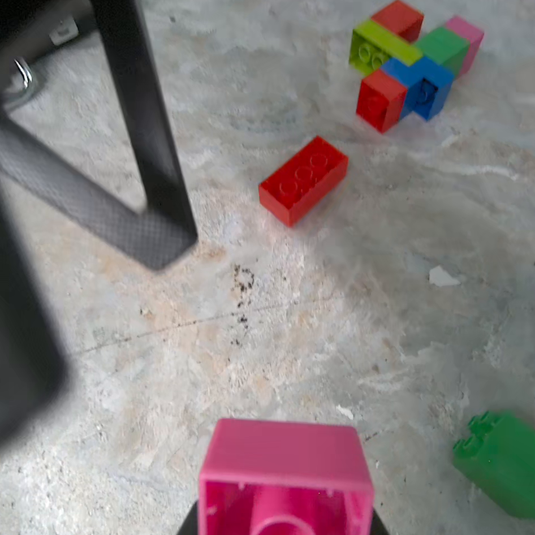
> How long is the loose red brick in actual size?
I'd say 7.2 cm.
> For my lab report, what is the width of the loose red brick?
Something like 3.8 cm.
